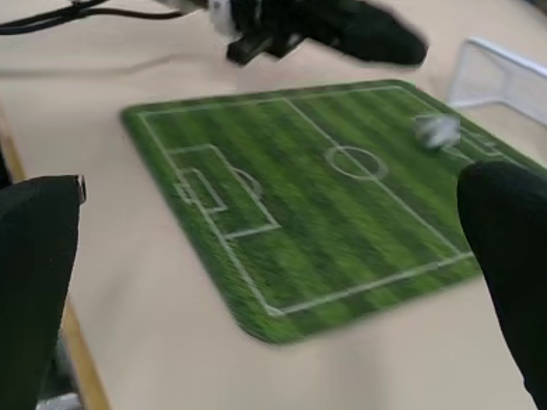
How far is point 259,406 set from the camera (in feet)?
0.625

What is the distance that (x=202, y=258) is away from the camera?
24.5 centimetres

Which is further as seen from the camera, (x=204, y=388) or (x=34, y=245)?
(x=204, y=388)

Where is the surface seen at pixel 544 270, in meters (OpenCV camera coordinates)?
(0.037, 0.009, 0.078)

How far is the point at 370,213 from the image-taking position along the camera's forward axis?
290mm

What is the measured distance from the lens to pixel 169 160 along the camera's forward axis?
1.002ft

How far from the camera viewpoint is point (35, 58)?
0.391 metres

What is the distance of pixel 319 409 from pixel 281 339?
0.031 metres

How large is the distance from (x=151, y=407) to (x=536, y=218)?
144 mm

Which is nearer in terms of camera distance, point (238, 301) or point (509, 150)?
point (238, 301)

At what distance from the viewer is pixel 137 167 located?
0.297 metres

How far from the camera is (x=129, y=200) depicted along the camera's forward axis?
272mm

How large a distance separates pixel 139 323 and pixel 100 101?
189 millimetres

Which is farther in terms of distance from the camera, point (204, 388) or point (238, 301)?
point (238, 301)

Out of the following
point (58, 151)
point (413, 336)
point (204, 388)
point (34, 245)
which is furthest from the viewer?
point (58, 151)

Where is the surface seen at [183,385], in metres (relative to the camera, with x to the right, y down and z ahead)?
(-0.031, 0.061, 0.193)

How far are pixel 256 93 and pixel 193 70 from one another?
0.187 ft

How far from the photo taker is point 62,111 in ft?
1.092

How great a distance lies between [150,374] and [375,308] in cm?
9.4

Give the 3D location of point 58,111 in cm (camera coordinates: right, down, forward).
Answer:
(-13.3, -5.8, 33.2)

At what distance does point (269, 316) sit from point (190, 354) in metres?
0.035

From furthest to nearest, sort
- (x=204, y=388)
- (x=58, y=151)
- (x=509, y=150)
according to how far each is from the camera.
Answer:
1. (x=509, y=150)
2. (x=58, y=151)
3. (x=204, y=388)

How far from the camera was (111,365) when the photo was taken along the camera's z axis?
19.5cm
